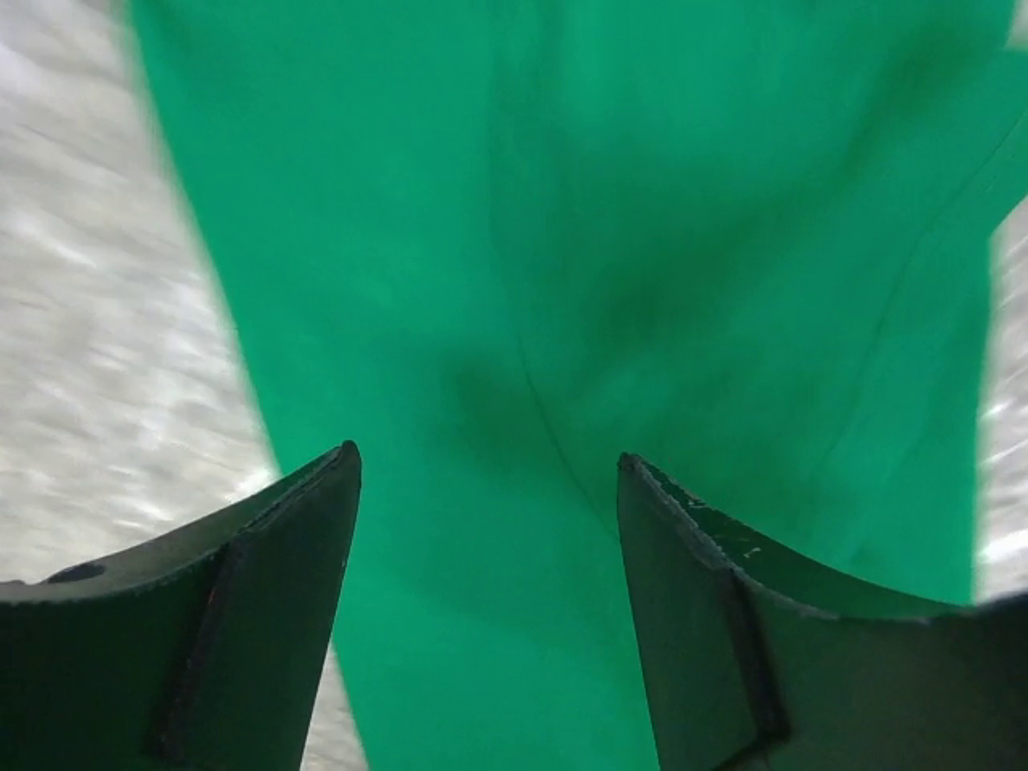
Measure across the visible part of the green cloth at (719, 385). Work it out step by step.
Real size: about 23.1 cm
Edge pixels: (254, 385), (980, 385)
Apparent size = 980 - 254 = 726 px
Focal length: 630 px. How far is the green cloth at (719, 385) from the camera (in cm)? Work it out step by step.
Depth = focal length * real size / apparent size = 630 * 23.1 / 726 = 20.0 cm
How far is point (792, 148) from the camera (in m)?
0.177
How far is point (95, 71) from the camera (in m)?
0.179
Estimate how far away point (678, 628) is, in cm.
9.4
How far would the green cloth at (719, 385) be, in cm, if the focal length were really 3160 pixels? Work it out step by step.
Depth = focal length * real size / apparent size = 3160 * 23.1 / 726 = 100.5 cm
